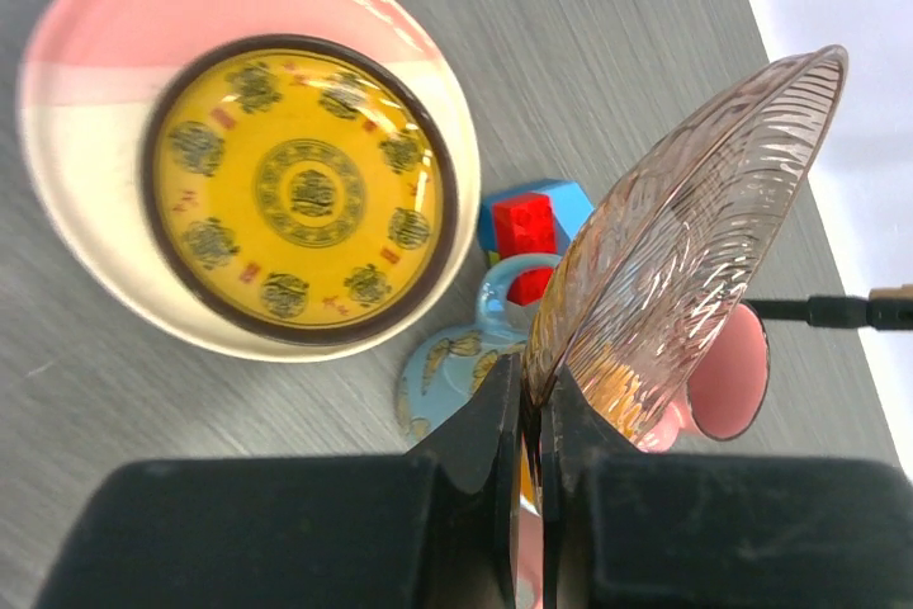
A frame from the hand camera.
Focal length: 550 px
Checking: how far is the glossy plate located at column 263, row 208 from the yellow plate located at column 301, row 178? Around 24 millimetres.
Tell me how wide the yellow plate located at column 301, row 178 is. Around 148 millimetres.
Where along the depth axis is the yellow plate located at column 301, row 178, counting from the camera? Around 275 millimetres.
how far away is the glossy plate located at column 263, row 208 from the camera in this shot Around 265 millimetres.
